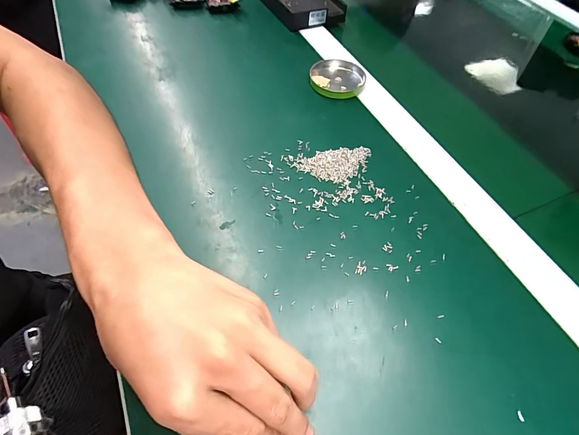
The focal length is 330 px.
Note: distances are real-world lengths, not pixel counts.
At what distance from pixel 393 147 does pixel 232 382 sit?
0.277 m

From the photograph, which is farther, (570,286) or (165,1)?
(165,1)

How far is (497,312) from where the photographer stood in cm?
23.5

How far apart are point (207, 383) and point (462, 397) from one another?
0.173m

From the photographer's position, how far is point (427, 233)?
0.280 metres

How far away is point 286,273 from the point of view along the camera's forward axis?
25.8 centimetres

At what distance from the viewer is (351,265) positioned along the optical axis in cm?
26.2

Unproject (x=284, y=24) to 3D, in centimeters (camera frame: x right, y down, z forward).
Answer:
(-0.6, -26.5, 47.4)

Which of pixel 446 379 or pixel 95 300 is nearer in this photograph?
pixel 95 300

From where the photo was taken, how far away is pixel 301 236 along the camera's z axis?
0.908 feet

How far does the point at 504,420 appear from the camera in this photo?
20.2cm

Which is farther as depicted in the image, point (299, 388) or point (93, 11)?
point (93, 11)

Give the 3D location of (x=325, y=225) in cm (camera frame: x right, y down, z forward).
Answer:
(3.2, 0.7, 28.5)

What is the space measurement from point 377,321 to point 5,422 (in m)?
0.216

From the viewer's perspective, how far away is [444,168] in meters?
0.332

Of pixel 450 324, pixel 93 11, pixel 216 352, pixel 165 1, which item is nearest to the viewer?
pixel 216 352

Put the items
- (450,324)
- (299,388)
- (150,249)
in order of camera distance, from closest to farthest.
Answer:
1. (299,388)
2. (150,249)
3. (450,324)

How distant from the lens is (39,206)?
118.0 cm

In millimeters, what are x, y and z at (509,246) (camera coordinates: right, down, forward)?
(189, 25, 276)

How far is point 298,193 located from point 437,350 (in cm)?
16.7

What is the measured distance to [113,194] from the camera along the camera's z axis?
0.701ft

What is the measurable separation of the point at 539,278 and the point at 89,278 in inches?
12.42

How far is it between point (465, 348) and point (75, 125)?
1.039 ft
